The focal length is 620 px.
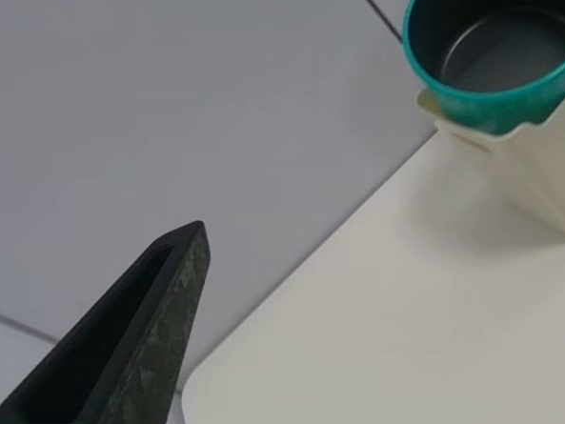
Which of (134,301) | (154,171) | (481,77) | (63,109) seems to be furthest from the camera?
(154,171)

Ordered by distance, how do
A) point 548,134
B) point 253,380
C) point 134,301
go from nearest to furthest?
point 134,301
point 548,134
point 253,380

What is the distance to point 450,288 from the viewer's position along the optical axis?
46.2 cm

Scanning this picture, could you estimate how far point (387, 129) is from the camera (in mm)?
562

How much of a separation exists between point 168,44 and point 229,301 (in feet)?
0.83

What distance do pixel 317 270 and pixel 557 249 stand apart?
241 millimetres

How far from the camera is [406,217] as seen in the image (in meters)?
0.54

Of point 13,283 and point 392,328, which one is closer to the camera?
point 392,328

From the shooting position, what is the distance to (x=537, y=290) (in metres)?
0.40

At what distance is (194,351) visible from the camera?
0.64 metres

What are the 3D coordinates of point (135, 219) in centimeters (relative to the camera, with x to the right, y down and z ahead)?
(-12.1, 0.8, 54.5)

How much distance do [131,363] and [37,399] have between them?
1.2cm

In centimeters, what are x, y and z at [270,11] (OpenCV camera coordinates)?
(-0.7, -15.1, 48.3)

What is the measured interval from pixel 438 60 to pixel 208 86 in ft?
0.61

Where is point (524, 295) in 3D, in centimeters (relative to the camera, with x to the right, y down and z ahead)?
(17.0, 5.9, 40.9)

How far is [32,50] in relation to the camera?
456 mm

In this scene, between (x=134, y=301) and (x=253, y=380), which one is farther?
(x=253, y=380)

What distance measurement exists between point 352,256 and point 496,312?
17.2cm

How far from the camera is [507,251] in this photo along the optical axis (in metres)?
0.44

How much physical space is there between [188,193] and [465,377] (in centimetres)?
27.8

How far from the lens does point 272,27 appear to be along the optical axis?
19.27 inches

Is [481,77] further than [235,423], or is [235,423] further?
[235,423]

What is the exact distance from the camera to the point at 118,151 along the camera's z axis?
0.51m
